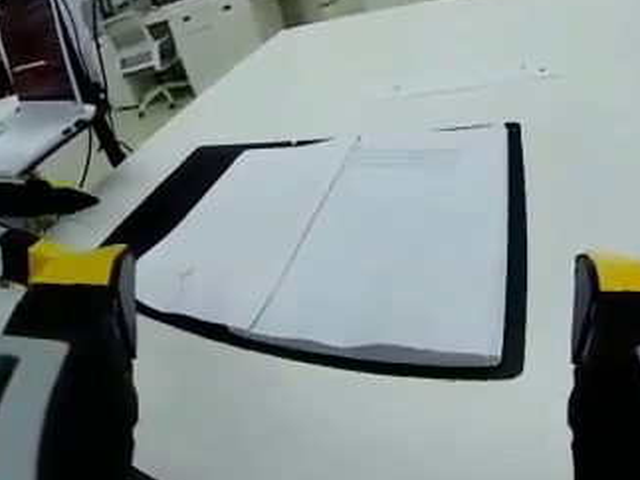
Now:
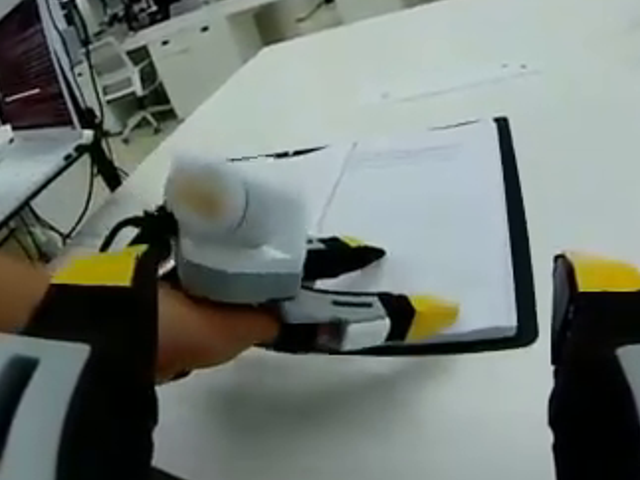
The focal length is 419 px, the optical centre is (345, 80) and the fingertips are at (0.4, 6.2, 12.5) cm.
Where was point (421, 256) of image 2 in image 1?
[414, 263]
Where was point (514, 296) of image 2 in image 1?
[503, 320]
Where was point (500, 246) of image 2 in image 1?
[497, 260]
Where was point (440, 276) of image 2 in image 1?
[432, 287]
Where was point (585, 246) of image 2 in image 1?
[606, 247]
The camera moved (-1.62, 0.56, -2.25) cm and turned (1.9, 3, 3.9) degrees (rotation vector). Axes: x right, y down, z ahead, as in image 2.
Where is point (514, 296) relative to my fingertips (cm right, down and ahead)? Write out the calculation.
Match in image 1: (503, 320)
Lens distortion: too large to triangulate
Depth ≈ 25.4 cm
Right of the camera ≈ 12.1 cm
Down from the camera ≈ 15.5 cm
Offset = (right, down, depth) − fingertips = (12.1, 15.5, 25.4) − (0.4, 6.2, 12.5) = (11.7, 9.3, 12.9) cm
Would closing now pinch that exact spot? no
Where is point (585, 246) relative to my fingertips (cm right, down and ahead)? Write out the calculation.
Match in image 1: (606, 247)
Lens distortion: too large to triangulate
Depth ≈ 27.8 cm
Right of the camera ≈ 19.3 cm
Down from the camera ≈ 13.4 cm
Offset = (right, down, depth) − fingertips = (19.3, 13.4, 27.8) − (0.4, 6.2, 12.5) = (18.9, 7.2, 15.3) cm
Would closing now pinch that exact spot? no
